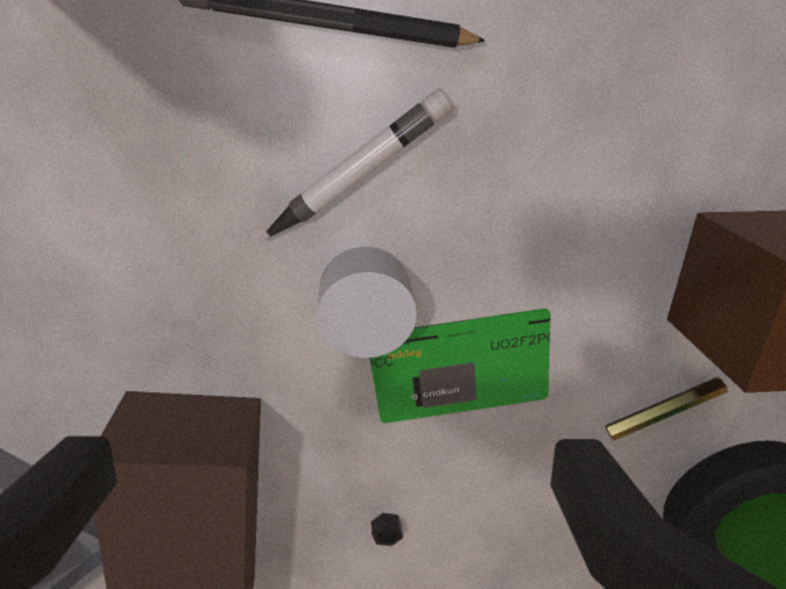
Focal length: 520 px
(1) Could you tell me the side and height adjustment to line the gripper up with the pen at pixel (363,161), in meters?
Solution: Right: 0.002 m and up: 0.050 m
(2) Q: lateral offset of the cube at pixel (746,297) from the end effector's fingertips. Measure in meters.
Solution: Right: 0.147 m
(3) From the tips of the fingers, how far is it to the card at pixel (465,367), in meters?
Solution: Approx. 0.155 m
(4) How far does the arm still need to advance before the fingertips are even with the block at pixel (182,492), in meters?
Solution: Approx. 0.092 m
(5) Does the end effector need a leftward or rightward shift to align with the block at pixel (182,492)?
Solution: Left
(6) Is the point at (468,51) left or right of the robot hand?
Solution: Right
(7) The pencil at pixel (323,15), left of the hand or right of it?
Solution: Left
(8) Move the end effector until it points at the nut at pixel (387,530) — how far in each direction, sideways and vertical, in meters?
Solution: Right: 0.011 m and down: 0.162 m
